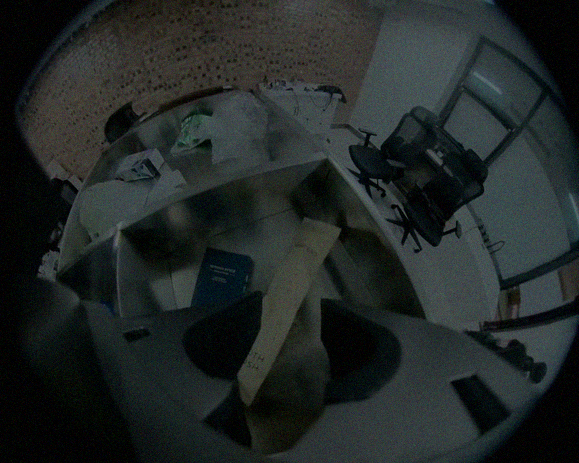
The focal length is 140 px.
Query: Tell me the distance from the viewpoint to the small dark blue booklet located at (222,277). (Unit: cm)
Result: approximately 12.6 centimeters
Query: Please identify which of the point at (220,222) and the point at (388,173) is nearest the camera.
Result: the point at (220,222)
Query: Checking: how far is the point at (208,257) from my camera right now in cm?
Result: approximately 13.3 centimeters
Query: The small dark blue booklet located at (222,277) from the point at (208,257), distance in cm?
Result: approximately 2.8 centimeters
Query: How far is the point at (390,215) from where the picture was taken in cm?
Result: approximately 145.0 centimeters
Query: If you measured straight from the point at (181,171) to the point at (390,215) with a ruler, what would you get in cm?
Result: approximately 189.7 centimeters
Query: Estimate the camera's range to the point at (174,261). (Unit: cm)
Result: approximately 14.1 centimeters
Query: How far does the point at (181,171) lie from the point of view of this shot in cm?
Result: approximately 21.1 centimeters
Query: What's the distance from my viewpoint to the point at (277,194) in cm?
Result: approximately 14.7 centimeters
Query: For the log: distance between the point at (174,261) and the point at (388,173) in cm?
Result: approximately 160.1 centimeters
